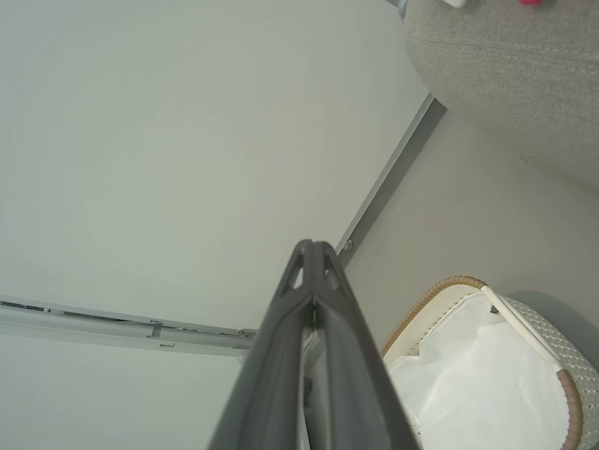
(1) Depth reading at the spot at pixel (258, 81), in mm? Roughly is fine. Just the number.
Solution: 626
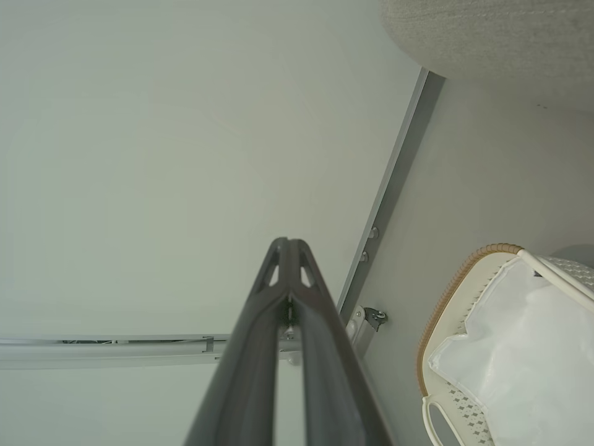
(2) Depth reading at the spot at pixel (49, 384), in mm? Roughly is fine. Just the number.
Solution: 707
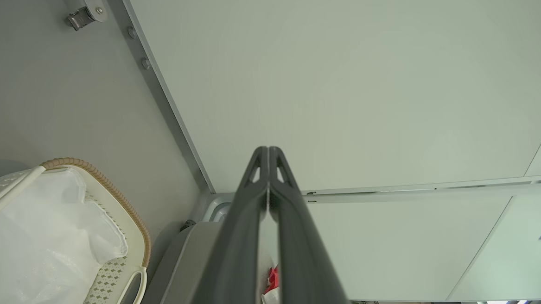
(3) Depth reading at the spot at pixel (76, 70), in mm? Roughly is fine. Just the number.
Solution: 509
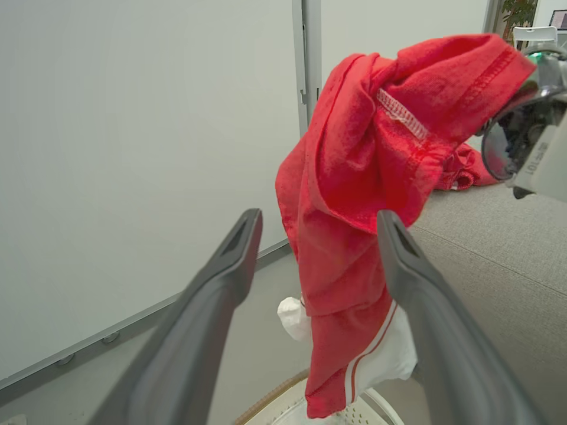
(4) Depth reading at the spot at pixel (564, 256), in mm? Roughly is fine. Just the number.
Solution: 347
